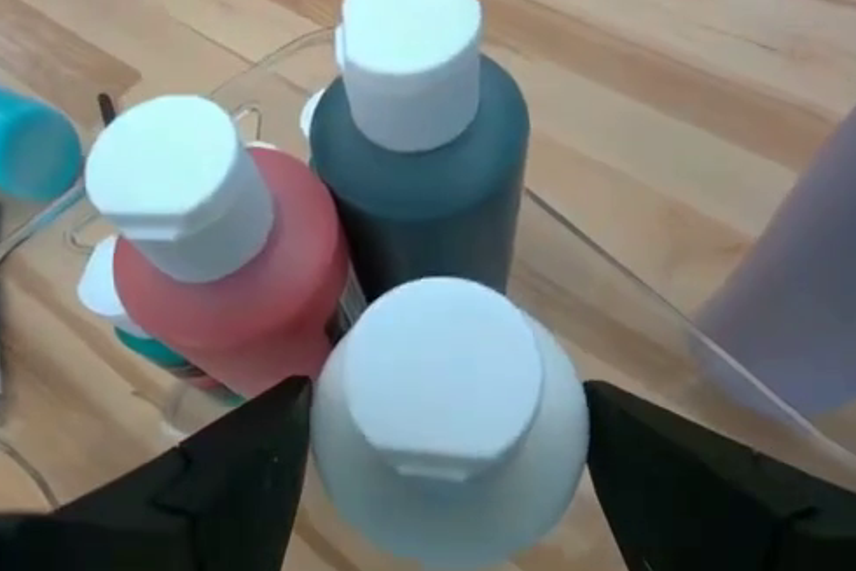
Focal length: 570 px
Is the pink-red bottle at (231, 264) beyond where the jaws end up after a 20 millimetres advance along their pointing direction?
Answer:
No.
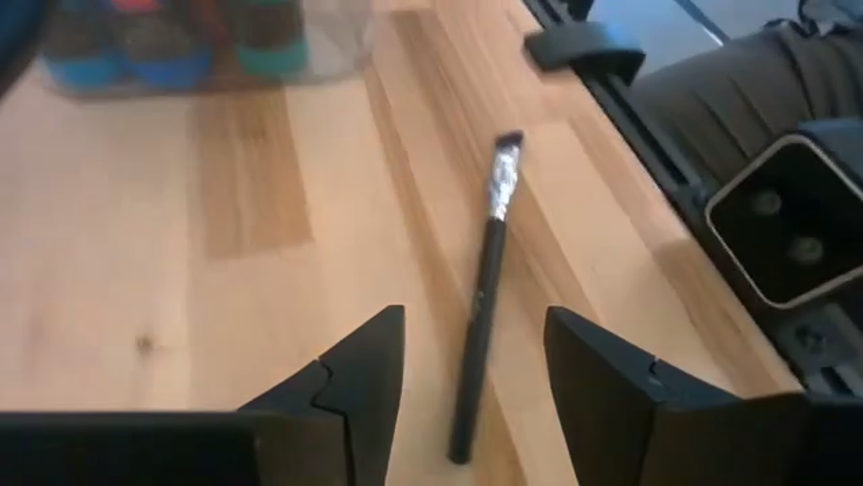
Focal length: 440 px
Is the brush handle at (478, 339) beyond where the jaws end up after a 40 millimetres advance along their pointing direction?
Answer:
No.
